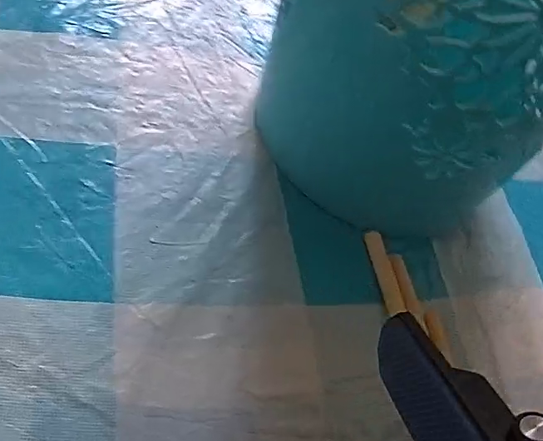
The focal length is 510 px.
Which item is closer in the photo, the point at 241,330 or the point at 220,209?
the point at 241,330

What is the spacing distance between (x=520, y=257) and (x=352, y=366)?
98mm

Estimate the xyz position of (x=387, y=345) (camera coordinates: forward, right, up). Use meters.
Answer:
(0.117, 0.028, -0.029)

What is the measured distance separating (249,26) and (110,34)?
66 mm

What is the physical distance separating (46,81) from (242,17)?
10.0 cm

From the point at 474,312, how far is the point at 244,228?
88 mm

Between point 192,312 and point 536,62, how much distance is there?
11.1 cm

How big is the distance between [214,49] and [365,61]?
0.095 metres

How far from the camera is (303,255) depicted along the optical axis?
0.162 meters

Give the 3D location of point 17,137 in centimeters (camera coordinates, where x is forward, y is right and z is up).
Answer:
(14.9, -8.1, 2.6)

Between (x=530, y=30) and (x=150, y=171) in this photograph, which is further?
(x=150, y=171)

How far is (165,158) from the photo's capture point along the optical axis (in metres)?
0.165

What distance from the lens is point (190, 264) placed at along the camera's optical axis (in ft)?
0.481

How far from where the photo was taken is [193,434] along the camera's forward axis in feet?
0.392

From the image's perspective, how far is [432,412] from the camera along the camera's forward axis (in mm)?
92

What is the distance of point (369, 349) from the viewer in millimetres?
150

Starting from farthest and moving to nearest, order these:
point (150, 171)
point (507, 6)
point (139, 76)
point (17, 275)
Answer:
point (139, 76)
point (150, 171)
point (17, 275)
point (507, 6)

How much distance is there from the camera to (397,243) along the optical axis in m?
0.176

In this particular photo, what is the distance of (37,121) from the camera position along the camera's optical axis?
155mm

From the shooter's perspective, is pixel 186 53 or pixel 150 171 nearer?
pixel 150 171

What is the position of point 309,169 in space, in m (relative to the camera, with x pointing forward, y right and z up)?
(0.168, 0.013, 0.017)

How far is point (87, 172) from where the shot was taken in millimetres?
151

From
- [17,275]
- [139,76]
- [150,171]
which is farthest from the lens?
[139,76]
